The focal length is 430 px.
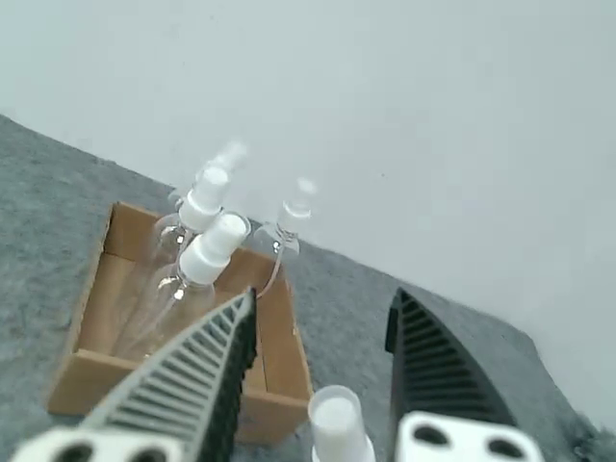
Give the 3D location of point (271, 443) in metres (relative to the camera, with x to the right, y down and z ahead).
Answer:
(-0.024, 0.139, 0.292)

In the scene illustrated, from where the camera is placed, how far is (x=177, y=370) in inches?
3.64

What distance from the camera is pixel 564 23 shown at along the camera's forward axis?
17.45 inches

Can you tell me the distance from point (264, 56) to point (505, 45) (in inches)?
9.81

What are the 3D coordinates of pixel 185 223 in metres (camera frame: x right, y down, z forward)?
(-0.075, -0.007, 0.270)

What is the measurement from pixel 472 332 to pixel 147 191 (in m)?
0.470

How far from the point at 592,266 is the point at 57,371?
0.706 metres

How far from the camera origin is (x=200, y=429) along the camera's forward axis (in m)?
0.078

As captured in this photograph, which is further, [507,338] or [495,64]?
[507,338]

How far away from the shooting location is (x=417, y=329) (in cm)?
9.9

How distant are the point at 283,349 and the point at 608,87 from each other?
18.47 inches

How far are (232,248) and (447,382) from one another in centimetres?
16.7

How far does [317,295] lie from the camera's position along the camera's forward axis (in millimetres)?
451

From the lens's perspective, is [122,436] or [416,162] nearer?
[122,436]

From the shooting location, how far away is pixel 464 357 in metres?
0.089

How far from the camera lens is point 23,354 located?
0.796 feet

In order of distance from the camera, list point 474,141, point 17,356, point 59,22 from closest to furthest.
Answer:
point 17,356, point 59,22, point 474,141

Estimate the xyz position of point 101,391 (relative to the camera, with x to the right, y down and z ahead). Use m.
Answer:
(-0.108, 0.082, 0.230)

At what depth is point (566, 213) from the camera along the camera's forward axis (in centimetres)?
61.2

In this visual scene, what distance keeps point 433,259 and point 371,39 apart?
32.8cm

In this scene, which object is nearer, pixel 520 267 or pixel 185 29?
pixel 185 29

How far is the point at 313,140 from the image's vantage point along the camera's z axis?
50.0cm

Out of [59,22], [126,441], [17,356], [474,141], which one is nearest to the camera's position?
[126,441]
